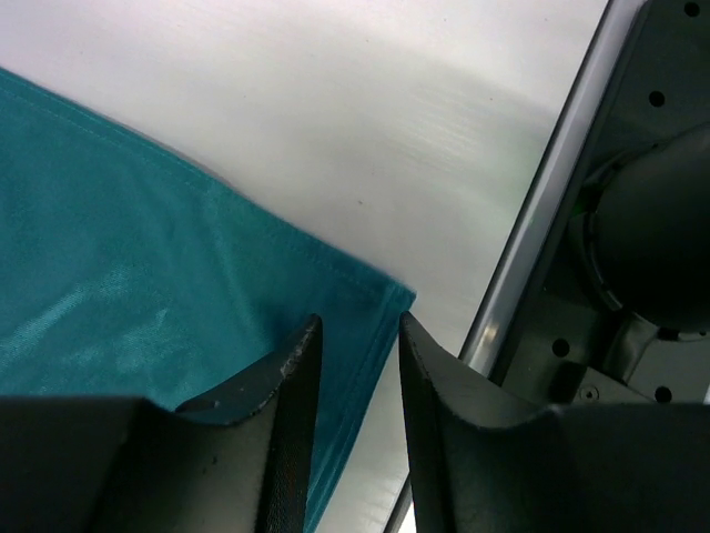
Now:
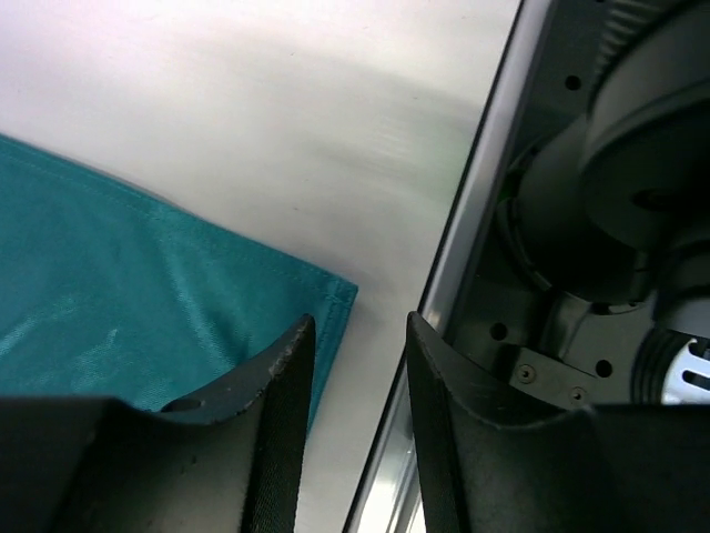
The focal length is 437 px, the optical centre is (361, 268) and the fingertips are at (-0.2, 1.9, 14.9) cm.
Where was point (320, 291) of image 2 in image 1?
[376, 293]
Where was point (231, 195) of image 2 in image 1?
[292, 184]
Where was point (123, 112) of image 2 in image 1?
[188, 84]
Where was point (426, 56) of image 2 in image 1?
[505, 56]
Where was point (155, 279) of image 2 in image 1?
[207, 262]
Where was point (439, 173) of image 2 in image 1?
[509, 180]
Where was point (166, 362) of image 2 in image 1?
[211, 350]
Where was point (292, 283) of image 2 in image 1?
[347, 283]
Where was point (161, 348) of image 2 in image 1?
[207, 335]
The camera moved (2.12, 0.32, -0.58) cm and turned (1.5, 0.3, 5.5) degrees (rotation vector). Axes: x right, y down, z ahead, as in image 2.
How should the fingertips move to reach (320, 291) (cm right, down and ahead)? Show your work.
Match in image 1: (376, 293)
Lens distortion: small
Corrected for the turn = (376, 293) rotated by (-1.5, -0.3, -5.5) degrees = (377, 303)
Disparity in x = 377 - 320 = 57 px
Pixels from centre = 377 - 361 = 16 px
Depth = (focal length * move right - pixels from centre * move ahead) / disparity = (437 * 2.12 - 16 * (-0.58)) / 57 = (926.44 - (-9.28)) / 57 = 935.72 / 57 = 16.4 cm
Right of the camera = (x - centre x) * depth / focal length = (320 - 361) * 16.4 / 437 = -1.5 cm
Down from the camera = (y - centre y) * depth / focal length = (291 - 268) * 16.4 / 437 = 0.9 cm
Offset = (right, down, depth) - fingertips = (-1.5, 0.9, 16.4) - (-0.2, 1.9, 14.9) = (-1.3, -1.0, 1.5) cm
Between the fingers? no
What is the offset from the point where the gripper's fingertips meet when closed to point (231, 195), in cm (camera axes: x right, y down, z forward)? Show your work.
Match in image 1: (292, 184)
Lens distortion: small
Corrected for the turn = (292, 184) rotated by (-1.5, -0.3, -5.5) degrees = (283, 203)
Disparity in x = 283 - 231 = 52 px
Pixels from centre = 283 - 361 = -78 px
Depth = (focal length * move right - pixels from centre * move ahead) / disparity = (437 * 2.12 - (-78) * (-0.58)) / 52 = (926.44 - 45.24) / 52 = 881.2 / 52 = 16.9 cm
Right of the camera = (x - centre x) * depth / focal length = (231 - 361) * 16.9 / 437 = -5.0 cm
Down from the camera = (y - centre y) * depth / focal length = (195 - 268) * 16.9 / 437 = -2.8 cm
Offset = (right, down, depth) - fingertips = (-5.0, -2.8, 16.9) - (-0.2, 1.9, 14.9) = (-4.8, -4.7, 2.0) cm
Between the fingers? no
